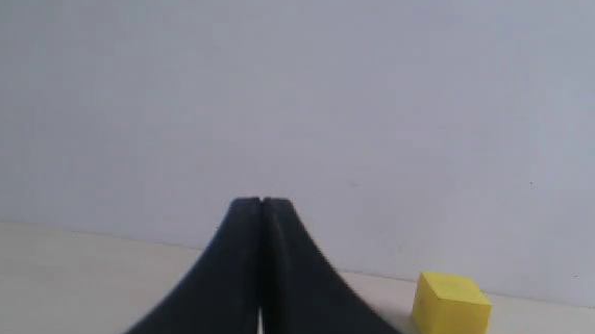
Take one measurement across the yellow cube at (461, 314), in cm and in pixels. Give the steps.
Actual size ≈ 8.2 cm
Edges: (412, 307), (488, 318)
Size in pixels = √((488 − 412)² + (318 − 307)²) = 77 px
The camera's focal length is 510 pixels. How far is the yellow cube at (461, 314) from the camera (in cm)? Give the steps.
Depth = focal length × actual size ÷ size in pixels = 510 × 8.2 ÷ 77 = 54.3 cm
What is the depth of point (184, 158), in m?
0.68
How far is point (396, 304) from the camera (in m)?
0.64
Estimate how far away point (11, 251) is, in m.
0.62
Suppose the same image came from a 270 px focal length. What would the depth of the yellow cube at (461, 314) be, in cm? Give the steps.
Depth = focal length × actual size ÷ size in pixels = 270 × 8.2 ÷ 77 = 28.8 cm
